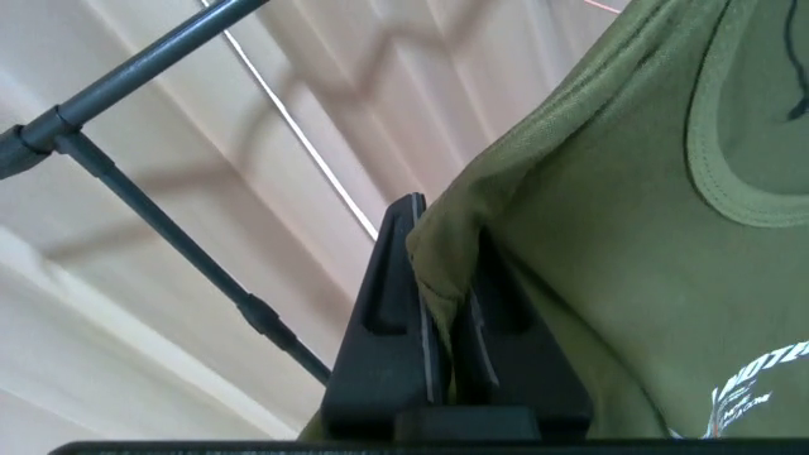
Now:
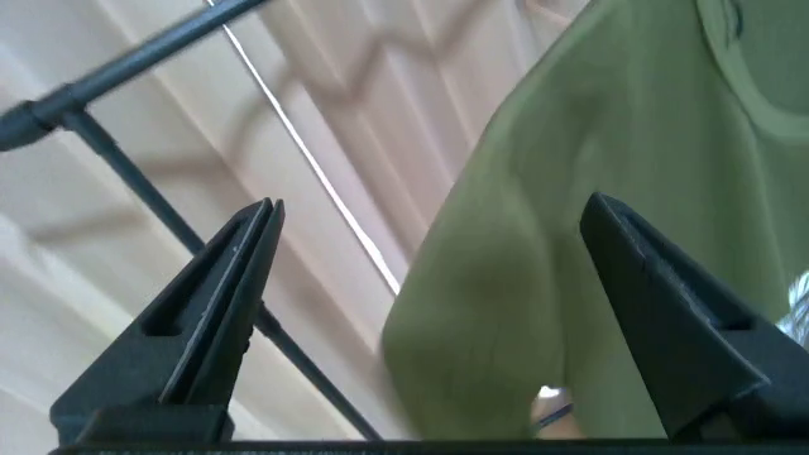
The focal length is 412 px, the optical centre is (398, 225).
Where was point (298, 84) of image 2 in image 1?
[303, 85]
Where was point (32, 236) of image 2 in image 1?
[43, 253]
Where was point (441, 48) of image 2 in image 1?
[454, 39]
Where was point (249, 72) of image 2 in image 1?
[252, 76]
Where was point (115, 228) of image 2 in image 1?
[126, 241]
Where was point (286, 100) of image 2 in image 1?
[291, 103]
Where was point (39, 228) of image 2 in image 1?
[50, 245]
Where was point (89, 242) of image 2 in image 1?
[101, 256]
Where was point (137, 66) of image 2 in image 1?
[128, 82]
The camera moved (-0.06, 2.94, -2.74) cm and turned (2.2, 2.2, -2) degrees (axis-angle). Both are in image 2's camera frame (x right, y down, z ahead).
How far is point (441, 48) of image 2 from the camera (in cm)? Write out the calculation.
In image 1: (454, 39)
Lens distortion: small
Corrected for the turn = (454, 39) rotated by (-2.2, -2.2, 2) degrees = (443, 60)
Parallax in y = 60 - 48 = 12 px
Pixels from centre = 60 - 225 = -165 px
Depth = (focal length * move down - pixels from centre * move ahead) / parallax = (412 * 2.94 - (-165) * (-2.74)) / 12 = (1211.28 - 452.1) / 12 = 759.18 / 12 = 63.3 cm
